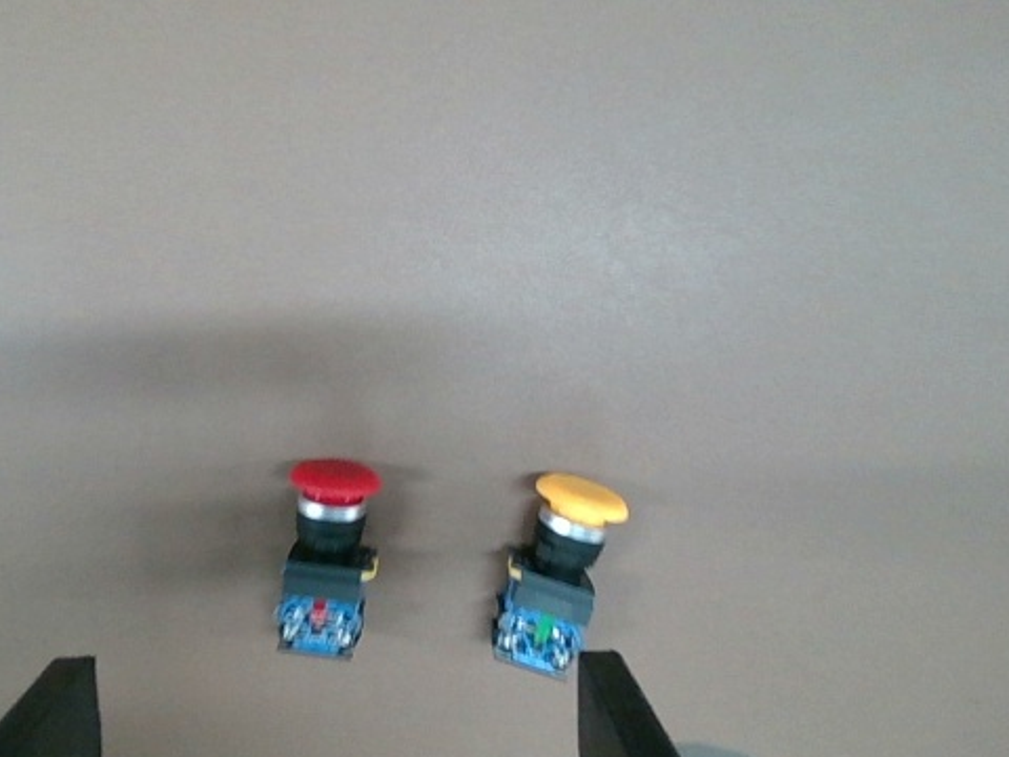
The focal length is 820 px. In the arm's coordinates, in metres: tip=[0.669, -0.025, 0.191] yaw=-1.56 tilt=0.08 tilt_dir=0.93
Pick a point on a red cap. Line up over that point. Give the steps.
Red cap: pixel (328, 482)
Spot straight below the gripper: (390, 477)
Offset right in the picture ≈ -0.024 m
Offset up in the picture ≈ 0.003 m
Picture right, in the arm's axes = (cos(yaw), sin(yaw)) = (cos(-1.56), sin(-1.56)) = (0.011, -1.000)
Picture up, in the arm's axes = (-sin(yaw), cos(yaw)) = (1.000, 0.011)
Move = offset right × picture right + offset up × picture up = -0.024 × (0.011, -1.000) + 0.003 × (1.000, 0.011) = (0.003, 0.024) m
Target = tip + move = (0.669, -0.025) + (0.003, 0.024) = (0.672, -0.001) m
Distance to move = √(0.003² + 0.024²) = 0.024 m
Already lined up (within 0.02 m)? 0.024 ≥ 0.02, so no
